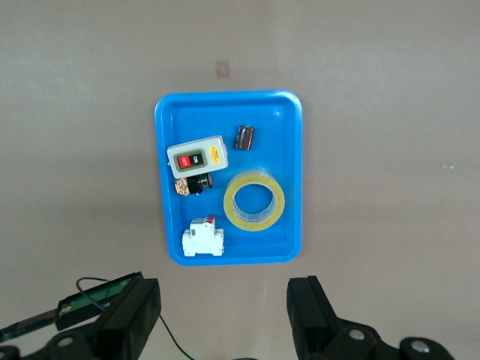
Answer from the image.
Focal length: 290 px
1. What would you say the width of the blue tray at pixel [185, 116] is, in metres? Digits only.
0.263
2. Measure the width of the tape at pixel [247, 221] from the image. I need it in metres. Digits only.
0.111
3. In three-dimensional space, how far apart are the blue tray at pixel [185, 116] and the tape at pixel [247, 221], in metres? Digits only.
0.229
